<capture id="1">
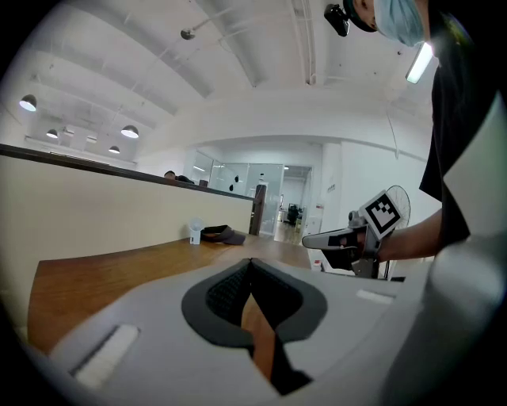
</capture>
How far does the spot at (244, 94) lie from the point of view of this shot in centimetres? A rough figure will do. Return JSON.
{"value_cm": 223}
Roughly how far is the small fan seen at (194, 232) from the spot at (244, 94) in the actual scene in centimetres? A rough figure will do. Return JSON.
{"value_cm": 311}
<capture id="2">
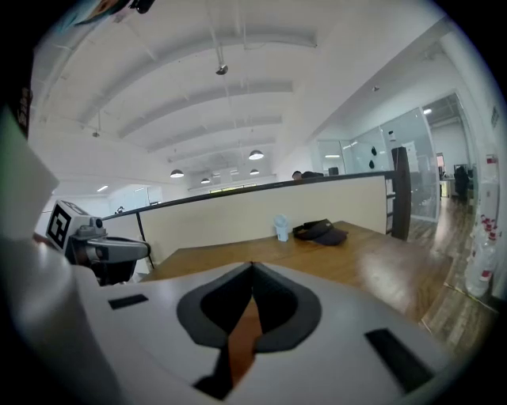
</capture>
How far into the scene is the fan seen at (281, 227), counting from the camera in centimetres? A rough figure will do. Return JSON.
{"value_cm": 53}
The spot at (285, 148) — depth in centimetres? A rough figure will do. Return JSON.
{"value_cm": 421}
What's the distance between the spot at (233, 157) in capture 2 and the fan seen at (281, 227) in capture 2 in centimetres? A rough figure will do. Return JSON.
{"value_cm": 558}
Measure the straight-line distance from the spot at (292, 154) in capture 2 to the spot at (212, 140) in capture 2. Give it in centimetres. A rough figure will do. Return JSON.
{"value_cm": 304}
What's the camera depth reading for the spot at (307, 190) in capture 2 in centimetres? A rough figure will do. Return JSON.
{"value_cm": 62}
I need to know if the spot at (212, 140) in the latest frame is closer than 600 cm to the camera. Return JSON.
{"value": true}
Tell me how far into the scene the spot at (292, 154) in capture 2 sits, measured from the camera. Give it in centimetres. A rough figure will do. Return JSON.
{"value_cm": 407}
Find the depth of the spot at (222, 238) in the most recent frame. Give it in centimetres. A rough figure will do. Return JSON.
{"value_cm": 62}
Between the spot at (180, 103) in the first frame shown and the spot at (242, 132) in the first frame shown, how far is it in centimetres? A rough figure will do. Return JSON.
{"value_cm": 257}
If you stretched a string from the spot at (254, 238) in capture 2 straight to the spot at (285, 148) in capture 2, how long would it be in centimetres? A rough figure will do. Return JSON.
{"value_cm": 439}
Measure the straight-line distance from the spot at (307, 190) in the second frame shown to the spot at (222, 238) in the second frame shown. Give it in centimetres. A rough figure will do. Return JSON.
{"value_cm": 54}
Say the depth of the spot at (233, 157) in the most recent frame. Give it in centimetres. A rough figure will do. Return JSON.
{"value_cm": 550}
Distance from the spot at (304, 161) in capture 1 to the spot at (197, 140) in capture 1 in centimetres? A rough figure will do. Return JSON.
{"value_cm": 308}
